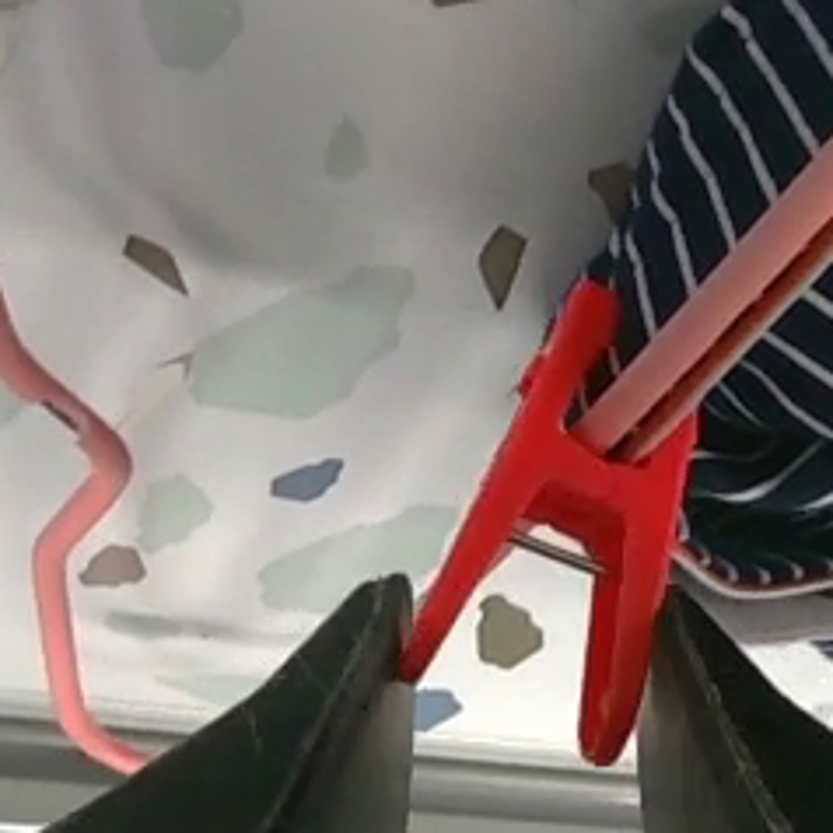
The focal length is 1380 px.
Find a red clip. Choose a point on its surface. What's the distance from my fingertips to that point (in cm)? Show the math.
Where the fingertips would meet: at (525, 618), depth ≈ 14.9 cm
Red clip: at (582, 505), depth ≈ 13.0 cm
Forward = object depth − fingertip depth = 13.0 − 14.9 = -1.9 cm
Right of the fingertips ≈ 0.6 cm
Down from the fingertips ≈ -1.3 cm
Distance = √(forward² + right² + down²) = √((-1.9)² + 0.6² + (-1.3)²) = 2.4 cm
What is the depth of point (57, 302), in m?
0.17
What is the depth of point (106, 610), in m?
0.21
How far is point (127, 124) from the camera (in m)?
0.15
